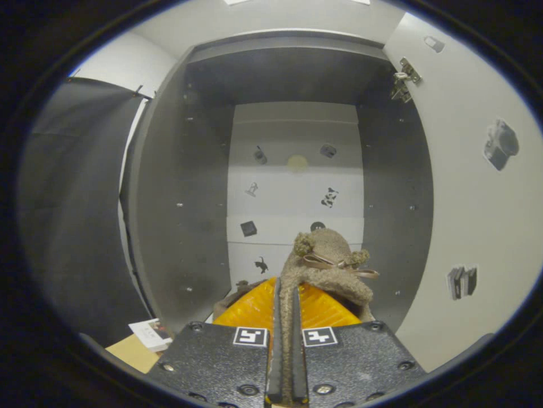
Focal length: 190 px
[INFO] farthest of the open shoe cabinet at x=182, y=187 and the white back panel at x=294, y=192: the white back panel
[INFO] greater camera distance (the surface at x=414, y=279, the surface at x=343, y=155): the surface at x=343, y=155
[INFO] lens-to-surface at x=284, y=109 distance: 0.461 meters
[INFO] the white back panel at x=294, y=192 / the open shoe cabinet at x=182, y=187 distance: 0.261 meters
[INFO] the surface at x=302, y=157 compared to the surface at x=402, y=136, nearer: the surface at x=402, y=136
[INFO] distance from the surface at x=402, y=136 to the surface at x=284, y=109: 0.348 meters
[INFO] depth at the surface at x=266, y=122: 0.465 meters
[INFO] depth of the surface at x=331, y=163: 0.437 meters
